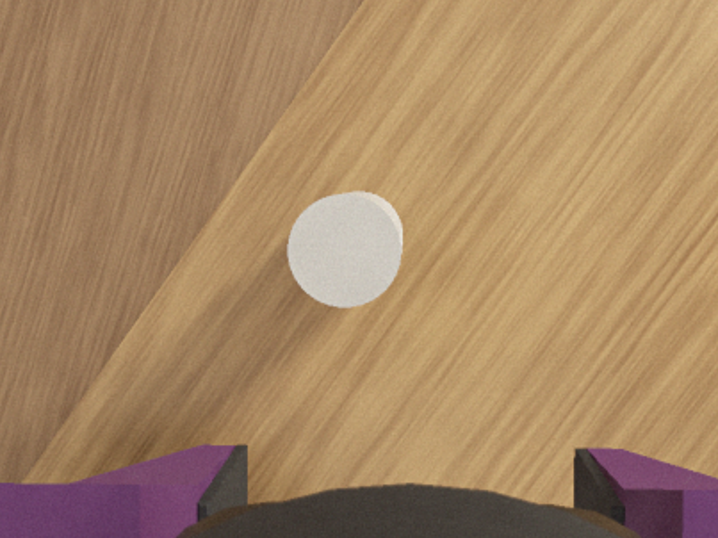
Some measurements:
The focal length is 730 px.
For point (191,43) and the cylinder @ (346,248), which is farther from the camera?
Comparing point (191,43) with the cylinder @ (346,248), the object at greater depth is point (191,43).

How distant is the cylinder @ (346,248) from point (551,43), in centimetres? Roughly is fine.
Going straight from point (551,43) to the cylinder @ (346,248) covers 10 centimetres.

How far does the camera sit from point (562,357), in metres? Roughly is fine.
Relative to the camera, point (562,357) sits at a depth of 0.23 metres.

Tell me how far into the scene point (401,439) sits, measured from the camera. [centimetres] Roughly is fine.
Seen from the camera, point (401,439) lies at a depth of 23 centimetres.

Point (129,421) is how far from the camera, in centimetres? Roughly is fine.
Along the camera's viewing axis, point (129,421) is 24 centimetres out.

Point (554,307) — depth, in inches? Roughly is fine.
Seen from the camera, point (554,307) lies at a depth of 9 inches.

